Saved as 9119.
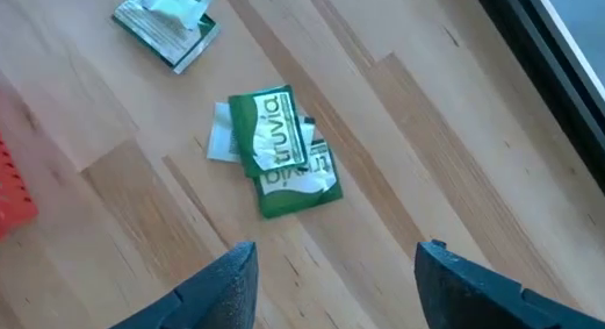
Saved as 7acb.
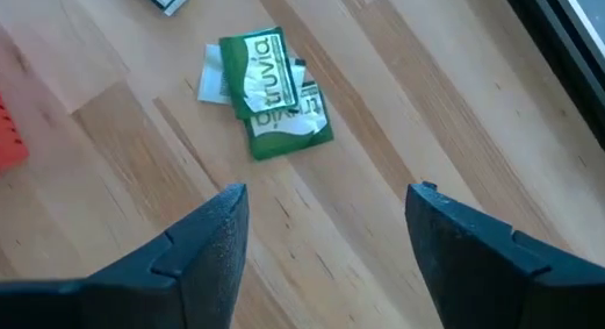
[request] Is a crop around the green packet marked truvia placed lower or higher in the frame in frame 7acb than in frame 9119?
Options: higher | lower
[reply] higher
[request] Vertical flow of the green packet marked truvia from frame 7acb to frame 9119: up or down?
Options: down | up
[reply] down
